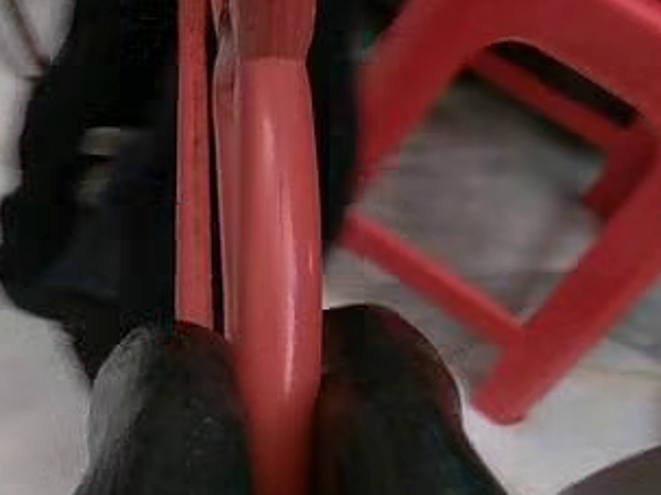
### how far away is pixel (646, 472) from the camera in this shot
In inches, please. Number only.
14.5

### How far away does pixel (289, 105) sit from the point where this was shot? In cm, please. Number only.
9.3

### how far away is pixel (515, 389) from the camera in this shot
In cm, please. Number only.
88.5

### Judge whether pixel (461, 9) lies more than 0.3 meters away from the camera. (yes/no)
Yes

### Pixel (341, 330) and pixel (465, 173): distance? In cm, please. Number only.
104.3

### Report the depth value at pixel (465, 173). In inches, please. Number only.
44.0

